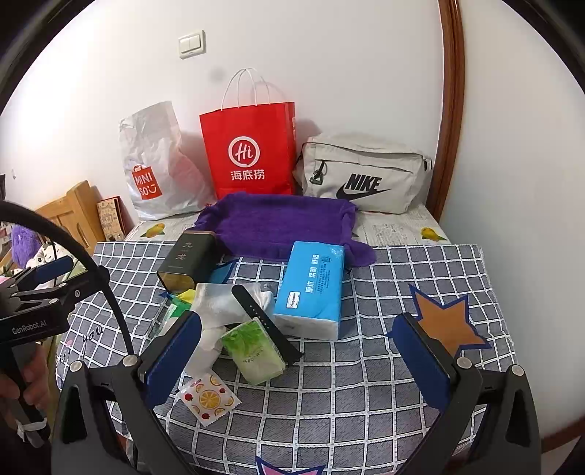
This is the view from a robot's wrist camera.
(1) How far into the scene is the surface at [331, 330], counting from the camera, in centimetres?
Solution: about 28.8 cm
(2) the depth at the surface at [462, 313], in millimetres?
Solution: about 310 mm
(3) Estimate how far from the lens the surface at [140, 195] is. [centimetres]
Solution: about 52.1 cm
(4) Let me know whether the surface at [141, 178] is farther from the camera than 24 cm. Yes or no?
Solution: yes
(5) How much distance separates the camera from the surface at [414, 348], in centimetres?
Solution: about 8.0 cm
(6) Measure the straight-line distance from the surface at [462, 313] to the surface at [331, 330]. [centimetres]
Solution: about 25.0 cm
